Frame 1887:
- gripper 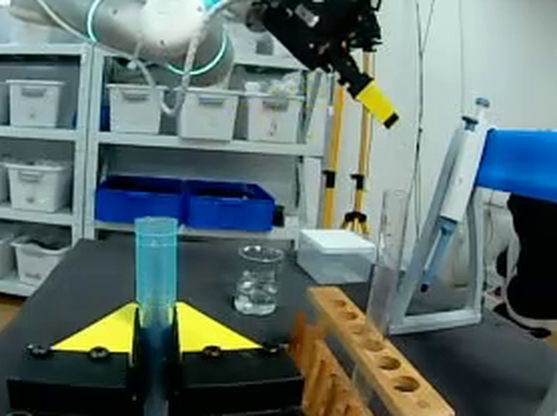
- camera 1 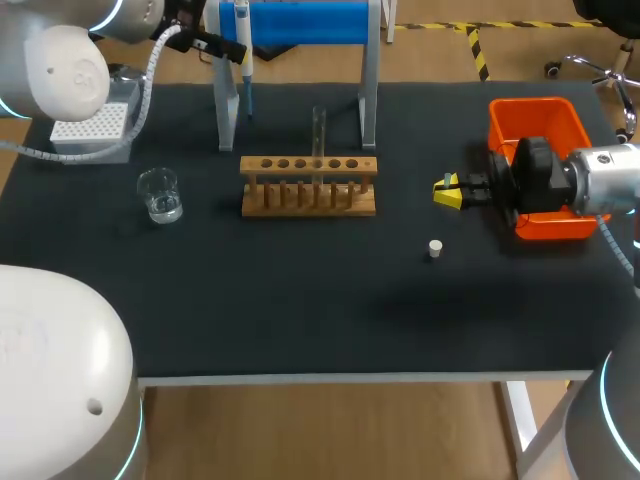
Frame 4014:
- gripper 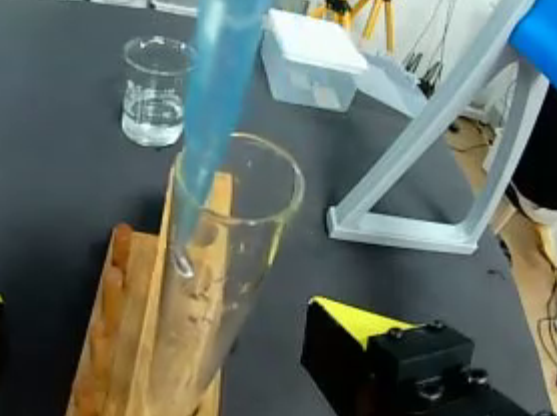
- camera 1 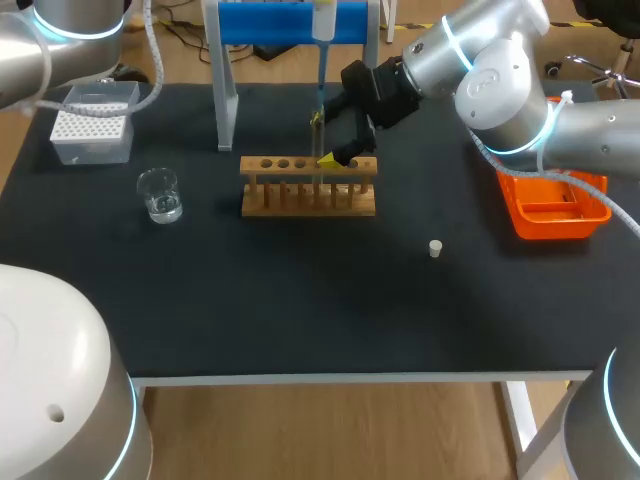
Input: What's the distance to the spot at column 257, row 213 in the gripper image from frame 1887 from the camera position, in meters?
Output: Relative to the camera, the spot at column 257, row 213 in the gripper image from frame 1887 sits at a depth of 1.98 meters.
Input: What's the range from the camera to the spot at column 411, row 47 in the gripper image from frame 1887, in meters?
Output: The image puts the spot at column 411, row 47 in the gripper image from frame 1887 at a depth of 2.66 meters.
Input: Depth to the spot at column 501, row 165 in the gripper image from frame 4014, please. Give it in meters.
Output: Relative to the camera, the spot at column 501, row 165 in the gripper image from frame 4014 sits at a depth of 0.33 meters.
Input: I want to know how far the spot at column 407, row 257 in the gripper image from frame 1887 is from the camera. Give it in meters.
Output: The spot at column 407, row 257 in the gripper image from frame 1887 sits 2.88 meters from the camera.
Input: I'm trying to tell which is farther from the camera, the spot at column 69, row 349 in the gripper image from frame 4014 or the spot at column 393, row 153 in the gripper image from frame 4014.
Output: Out of the spot at column 69, row 349 in the gripper image from frame 4014 and the spot at column 393, row 153 in the gripper image from frame 4014, the one further from the camera is the spot at column 393, row 153 in the gripper image from frame 4014.
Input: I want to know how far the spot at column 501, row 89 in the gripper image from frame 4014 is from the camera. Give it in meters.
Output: From where the picture was taken, the spot at column 501, row 89 in the gripper image from frame 4014 is about 2.52 meters away.
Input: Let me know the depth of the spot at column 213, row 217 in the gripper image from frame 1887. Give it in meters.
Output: The image puts the spot at column 213, row 217 in the gripper image from frame 1887 at a depth of 1.94 meters.
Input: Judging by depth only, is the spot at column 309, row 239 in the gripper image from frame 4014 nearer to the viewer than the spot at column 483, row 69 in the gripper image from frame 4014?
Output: No
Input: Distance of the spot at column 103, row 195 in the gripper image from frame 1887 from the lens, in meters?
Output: The distance from the camera to the spot at column 103, row 195 in the gripper image from frame 1887 is 1.82 meters.
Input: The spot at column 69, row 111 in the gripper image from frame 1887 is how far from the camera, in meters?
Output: The distance between the lens and the spot at column 69, row 111 in the gripper image from frame 1887 is 1.94 meters.
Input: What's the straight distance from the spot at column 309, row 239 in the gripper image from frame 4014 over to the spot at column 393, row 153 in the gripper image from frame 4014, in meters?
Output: distance from the spot at column 309, row 239 in the gripper image from frame 4014 to the spot at column 393, row 153 in the gripper image from frame 4014 is roughly 0.10 meters
